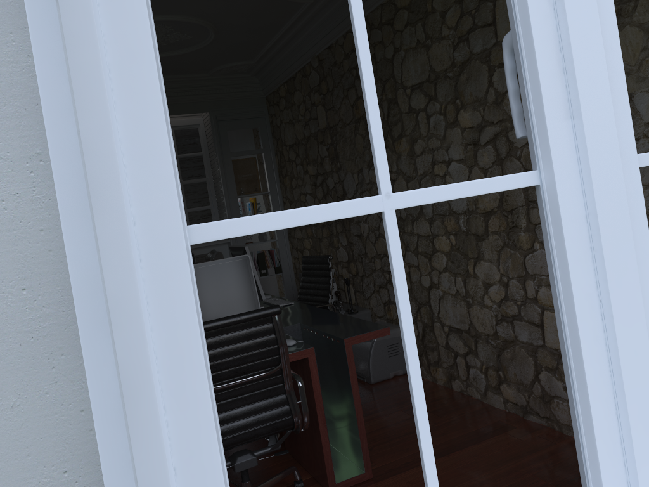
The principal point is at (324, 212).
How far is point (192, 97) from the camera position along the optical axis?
6.18m

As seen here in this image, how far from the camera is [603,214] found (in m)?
0.86

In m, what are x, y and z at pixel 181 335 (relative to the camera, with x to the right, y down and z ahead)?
(-0.16, 0.14, 0.62)

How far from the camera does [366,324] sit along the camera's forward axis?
309 cm

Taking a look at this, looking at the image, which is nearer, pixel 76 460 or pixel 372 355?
pixel 76 460

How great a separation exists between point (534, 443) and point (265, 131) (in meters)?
4.57

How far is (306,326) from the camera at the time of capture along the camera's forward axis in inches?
131

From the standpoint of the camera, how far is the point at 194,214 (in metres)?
6.54

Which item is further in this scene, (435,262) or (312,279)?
(312,279)

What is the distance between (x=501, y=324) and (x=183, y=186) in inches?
168

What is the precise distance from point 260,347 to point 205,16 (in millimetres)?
2909

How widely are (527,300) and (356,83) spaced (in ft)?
7.37

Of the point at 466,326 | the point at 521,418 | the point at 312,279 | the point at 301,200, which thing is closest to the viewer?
the point at 521,418

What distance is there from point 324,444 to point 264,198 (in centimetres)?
469

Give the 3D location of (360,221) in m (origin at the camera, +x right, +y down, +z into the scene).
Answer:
(0.31, 0.08, 4.83)

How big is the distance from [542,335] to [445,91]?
155 centimetres

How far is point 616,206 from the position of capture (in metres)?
0.87

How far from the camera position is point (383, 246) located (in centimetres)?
454

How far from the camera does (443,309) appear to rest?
3884mm

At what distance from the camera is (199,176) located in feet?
21.6

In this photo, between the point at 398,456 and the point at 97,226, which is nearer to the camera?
the point at 97,226

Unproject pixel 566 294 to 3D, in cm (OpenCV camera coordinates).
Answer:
(37, 12, 85)

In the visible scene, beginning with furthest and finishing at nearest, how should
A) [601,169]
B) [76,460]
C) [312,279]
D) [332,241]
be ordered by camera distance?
[332,241] > [312,279] > [601,169] > [76,460]
